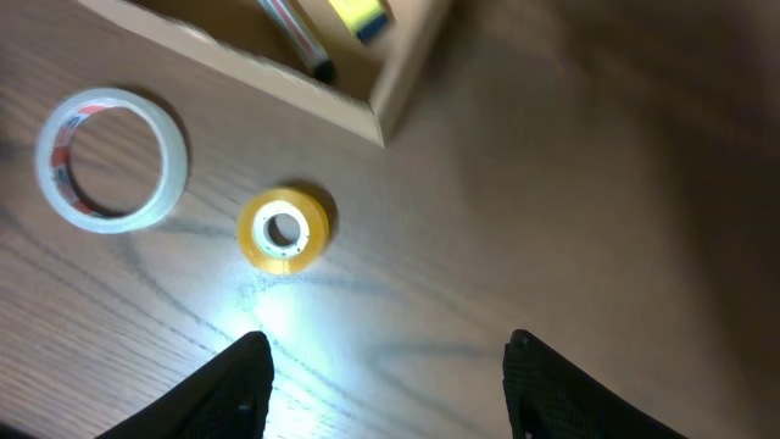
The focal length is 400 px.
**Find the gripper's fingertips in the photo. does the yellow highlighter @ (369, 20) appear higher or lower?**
higher

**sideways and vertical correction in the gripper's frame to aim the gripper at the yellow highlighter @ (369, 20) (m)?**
left 0.012 metres and up 0.081 metres

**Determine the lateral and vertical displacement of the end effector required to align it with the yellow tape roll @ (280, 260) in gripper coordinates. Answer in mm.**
left 68 millimetres and down 58 millimetres

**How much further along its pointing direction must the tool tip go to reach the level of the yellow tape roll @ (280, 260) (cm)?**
about 14.5 centimetres

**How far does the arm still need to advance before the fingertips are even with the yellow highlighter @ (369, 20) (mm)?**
about 200 millimetres

